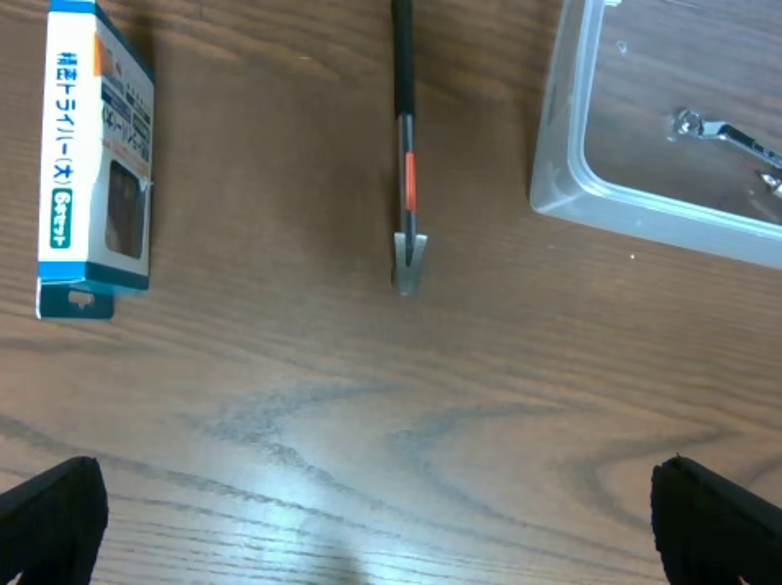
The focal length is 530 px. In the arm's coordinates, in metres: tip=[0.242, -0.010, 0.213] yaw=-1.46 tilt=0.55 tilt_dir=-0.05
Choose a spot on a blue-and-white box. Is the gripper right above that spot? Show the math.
Blue-and-white box: at (98, 82)
Where the gripper would land: (361, 384)
Offset right in the picture ≈ -0.126 m
Offset up in the picture ≈ 0.144 m
Picture right, in the arm's axes = (cos(yaw), sin(yaw)) = (cos(-1.46), sin(-1.46)) = (0.111, -0.994)
Picture up, in the arm's axes = (-sin(yaw), cos(yaw)) = (0.994, 0.111)
Move = offset right · picture right + offset up · picture up = -0.126 · (0.111, -0.994) + 0.144 · (0.994, 0.111) = (0.129, 0.141) m
Target = tip + move = (0.242, -0.010) + (0.129, 0.141) = (0.371, 0.131) m
Distance to move = √(0.129² + 0.141²) = 0.191 m
Lined up (within 0.02 m)? 0.191 ≥ 0.02, so no
